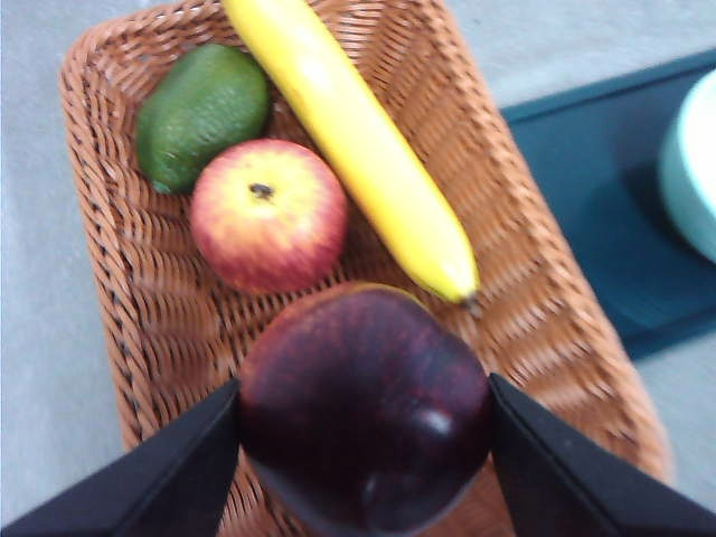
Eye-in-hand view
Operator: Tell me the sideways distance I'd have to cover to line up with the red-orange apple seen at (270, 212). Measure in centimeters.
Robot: 4.1cm left
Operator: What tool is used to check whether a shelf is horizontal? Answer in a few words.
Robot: a spirit level
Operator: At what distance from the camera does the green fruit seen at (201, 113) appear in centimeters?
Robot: 24.3cm
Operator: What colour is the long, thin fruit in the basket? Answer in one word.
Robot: Yellow
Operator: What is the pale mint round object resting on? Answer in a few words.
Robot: a dark teal tray
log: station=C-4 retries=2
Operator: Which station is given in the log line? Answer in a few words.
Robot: C-4
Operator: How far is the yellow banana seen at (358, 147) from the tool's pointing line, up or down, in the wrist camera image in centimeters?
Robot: 4.0cm up
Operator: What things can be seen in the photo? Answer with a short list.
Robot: basket, fruit, gripper, tray, bowl-like object
